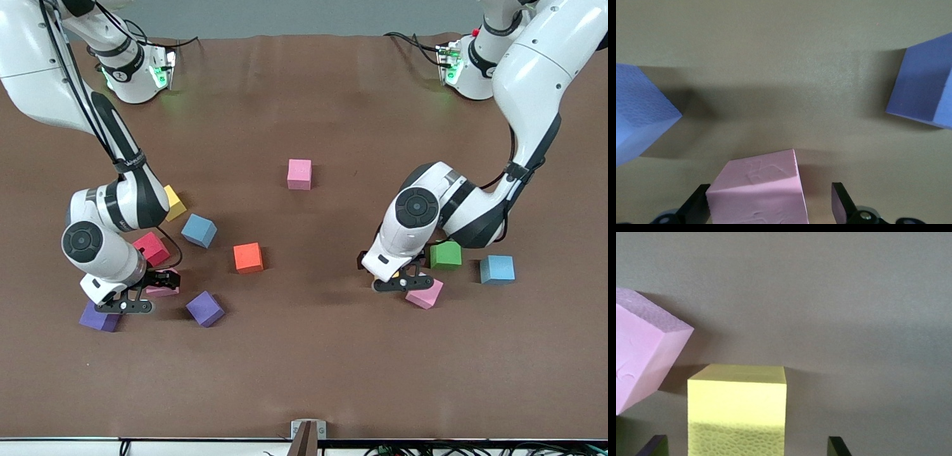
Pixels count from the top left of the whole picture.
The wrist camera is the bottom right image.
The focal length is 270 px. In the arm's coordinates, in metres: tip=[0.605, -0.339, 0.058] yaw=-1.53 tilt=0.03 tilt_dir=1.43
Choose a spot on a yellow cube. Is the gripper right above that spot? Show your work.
Yellow cube: at (736, 420)
Spot straight below the gripper: (748, 449)
Offset right in the image ≈ -0.007 m
Offset up in the image ≈ 0.019 m
Image right, in the arm's axes = (cos(yaw), sin(yaw)) = (cos(-1.53), sin(-1.53)) = (0.041, -0.999)
Image up, in the arm's axes = (-sin(yaw), cos(yaw)) = (0.999, 0.041)
Move = offset right × image right + offset up × image up = -0.007 × (0.041, -0.999) + 0.019 × (0.999, 0.041) = (0.019, 0.008) m
Goal = tip + move = (0.605, -0.339) + (0.019, 0.008) = (0.624, -0.331) m
Length of the move = √(0.019² + 0.008²) = 0.021 m
Lined up (within 0.02 m)? 0.021 ≥ 0.02, so no
